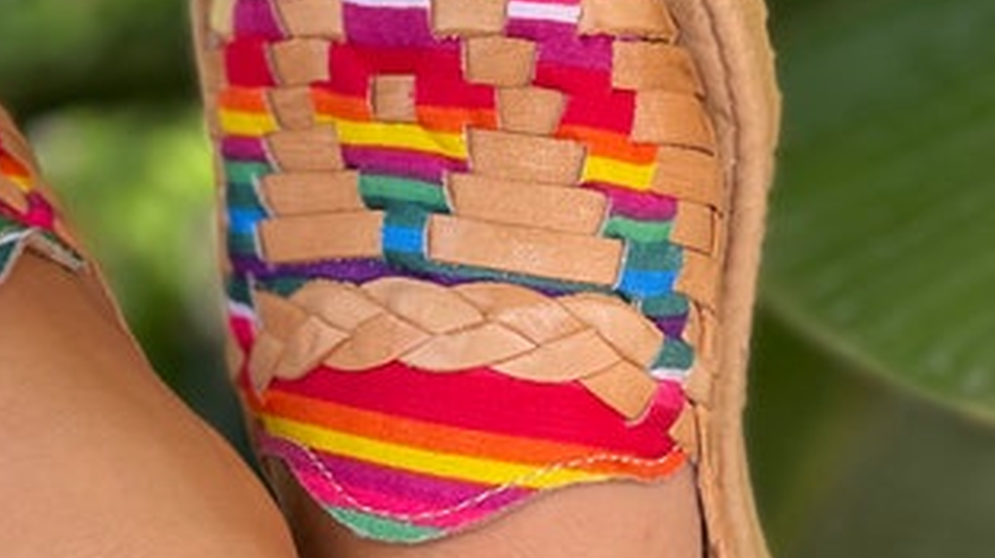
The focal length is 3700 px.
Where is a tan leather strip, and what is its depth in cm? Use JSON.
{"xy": [457, 333], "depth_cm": 60.9}
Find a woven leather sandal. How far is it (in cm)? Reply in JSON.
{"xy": [511, 151], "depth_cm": 61.1}
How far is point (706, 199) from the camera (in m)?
0.606
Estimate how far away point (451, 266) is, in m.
0.616
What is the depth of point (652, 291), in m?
0.606
